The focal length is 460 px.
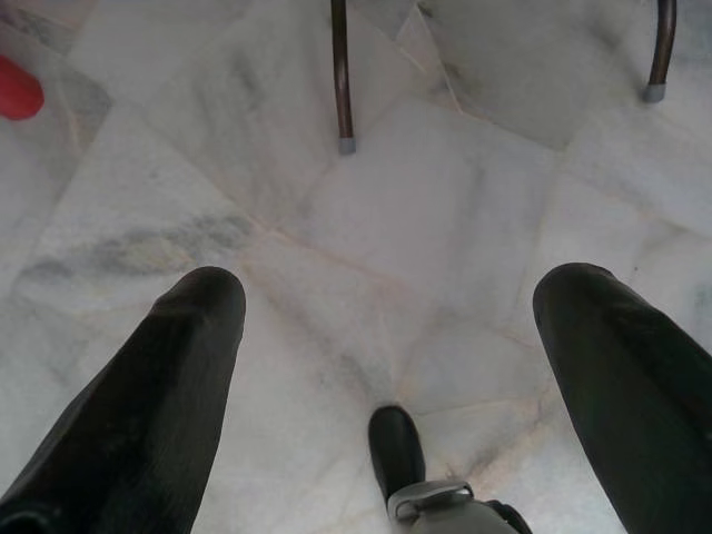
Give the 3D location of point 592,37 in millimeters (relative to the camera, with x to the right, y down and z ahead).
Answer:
(347, -342, 660)

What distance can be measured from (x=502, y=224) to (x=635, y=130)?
0.775ft

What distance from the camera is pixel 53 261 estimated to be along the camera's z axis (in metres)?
0.672

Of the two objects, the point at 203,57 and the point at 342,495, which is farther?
the point at 203,57

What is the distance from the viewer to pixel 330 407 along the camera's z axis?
61.3cm

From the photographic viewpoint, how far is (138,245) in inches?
26.16

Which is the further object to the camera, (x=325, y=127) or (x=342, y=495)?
(x=325, y=127)

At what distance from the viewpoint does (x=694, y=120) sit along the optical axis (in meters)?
0.631

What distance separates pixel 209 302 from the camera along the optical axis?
8.3cm

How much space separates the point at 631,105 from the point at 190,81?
26.09 inches

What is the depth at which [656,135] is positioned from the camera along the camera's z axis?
2.075ft

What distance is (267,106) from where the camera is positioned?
679mm

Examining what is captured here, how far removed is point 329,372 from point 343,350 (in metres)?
0.034

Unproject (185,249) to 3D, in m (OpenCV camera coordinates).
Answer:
(-0.256, -0.024, 0.658)

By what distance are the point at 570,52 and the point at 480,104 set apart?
0.513ft

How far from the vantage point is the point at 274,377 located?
623 mm

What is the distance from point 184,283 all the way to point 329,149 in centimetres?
59.7

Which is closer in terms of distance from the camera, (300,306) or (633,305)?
(633,305)

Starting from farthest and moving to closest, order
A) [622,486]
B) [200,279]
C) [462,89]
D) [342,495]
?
[462,89] > [342,495] > [200,279] > [622,486]

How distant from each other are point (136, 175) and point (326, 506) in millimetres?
555

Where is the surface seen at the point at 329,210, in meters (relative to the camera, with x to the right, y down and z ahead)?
(-0.043, -0.081, 0.650)

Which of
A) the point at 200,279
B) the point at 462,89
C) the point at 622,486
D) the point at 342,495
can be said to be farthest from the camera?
the point at 462,89

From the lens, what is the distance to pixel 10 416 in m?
0.644
